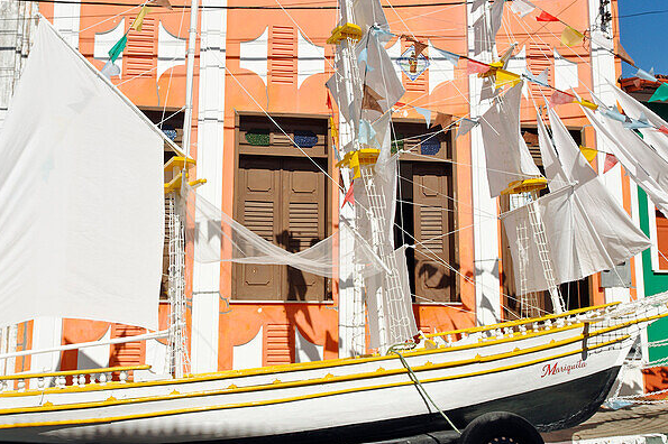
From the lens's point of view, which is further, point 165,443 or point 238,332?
point 238,332

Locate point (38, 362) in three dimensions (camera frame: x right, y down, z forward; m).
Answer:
(-3.56, 1.69, 9.45)

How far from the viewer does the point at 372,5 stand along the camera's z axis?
824cm

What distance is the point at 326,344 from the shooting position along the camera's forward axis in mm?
9865

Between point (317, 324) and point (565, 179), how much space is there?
11.9 ft

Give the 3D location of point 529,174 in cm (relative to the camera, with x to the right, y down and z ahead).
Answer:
(215, -53, 845)

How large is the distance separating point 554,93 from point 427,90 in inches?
82.9

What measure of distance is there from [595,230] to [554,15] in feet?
14.9

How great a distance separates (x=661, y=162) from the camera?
808 centimetres

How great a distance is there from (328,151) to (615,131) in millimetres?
3755

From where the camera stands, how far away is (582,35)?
28.6 feet

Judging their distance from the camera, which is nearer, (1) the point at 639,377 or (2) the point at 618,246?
(2) the point at 618,246

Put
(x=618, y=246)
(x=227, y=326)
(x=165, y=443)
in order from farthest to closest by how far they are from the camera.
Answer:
(x=227, y=326) → (x=618, y=246) → (x=165, y=443)

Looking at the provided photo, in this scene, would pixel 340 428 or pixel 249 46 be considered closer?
pixel 340 428

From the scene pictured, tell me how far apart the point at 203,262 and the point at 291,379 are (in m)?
2.31

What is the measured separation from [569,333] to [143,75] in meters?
6.30

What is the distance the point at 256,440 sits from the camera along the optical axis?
253 inches

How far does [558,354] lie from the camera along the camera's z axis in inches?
274

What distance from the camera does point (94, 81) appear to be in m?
7.10

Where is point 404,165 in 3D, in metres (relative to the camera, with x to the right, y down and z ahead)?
(0.98, -0.78, 10.58)

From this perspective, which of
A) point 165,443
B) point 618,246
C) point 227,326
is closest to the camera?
point 165,443

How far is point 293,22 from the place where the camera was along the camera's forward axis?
10.6 meters

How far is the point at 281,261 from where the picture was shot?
7.94 m
